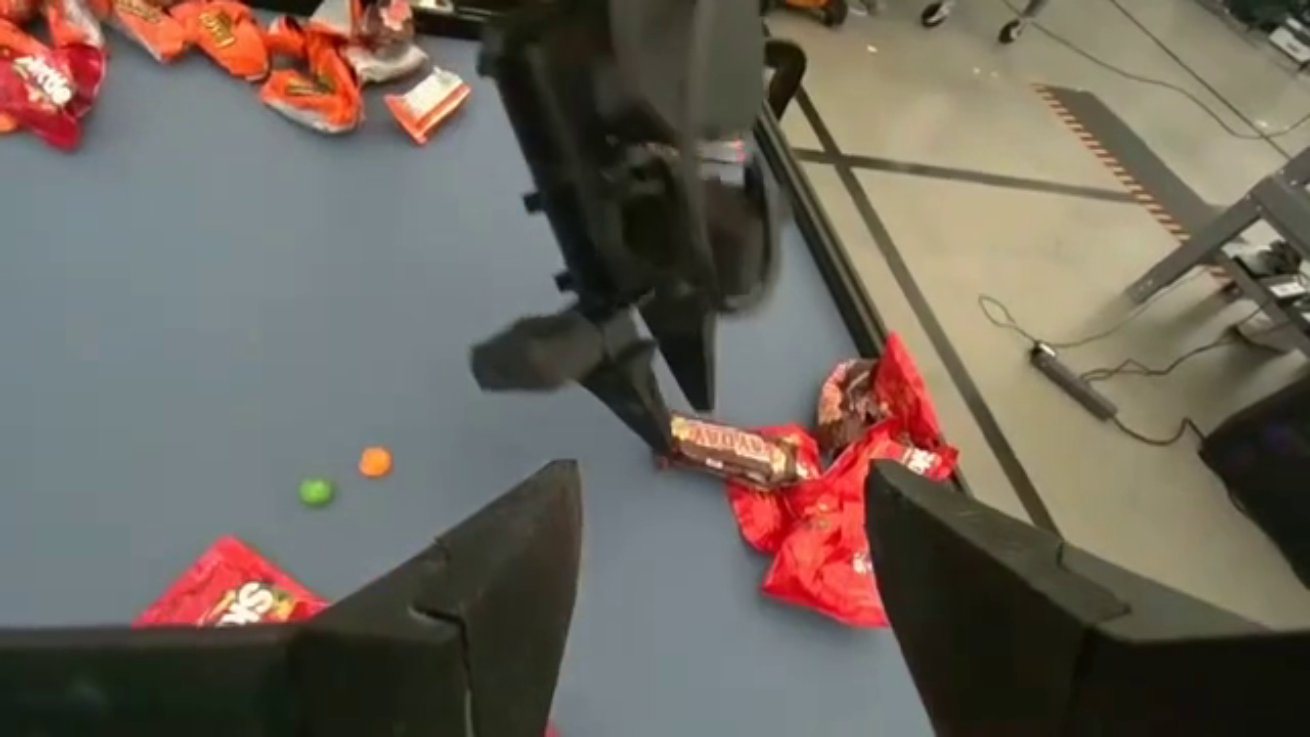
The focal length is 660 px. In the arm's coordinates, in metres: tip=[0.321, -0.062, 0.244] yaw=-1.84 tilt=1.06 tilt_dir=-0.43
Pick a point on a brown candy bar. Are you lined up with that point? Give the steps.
Brown candy bar: pixel (729, 445)
Spot straight below the gripper: below the picture
Error right in the picture ~ 0.097 m
Error up in the picture ~ 0.164 m
Picture right, in the arm's axes = (cos(yaw), sin(yaw)) = (cos(-1.84), sin(-1.84)) = (-0.266, -0.964)
Picture up, in the arm's axes = (-sin(yaw), cos(yaw)) = (0.964, -0.266)
Move = error right * picture right + error up * picture up = 0.097 * (-0.266, -0.964) + 0.164 * (0.964, -0.266) = (0.132, -0.137) m
New position = tip + move = (0.321, -0.062) + (0.132, -0.137) = (0.453, -0.199) m
Distance to move = sqrt(0.132**2 + (-0.137)**2) = 0.190 m
Lined up (within 0.02 m)? 0.190 >= 0.02, so no
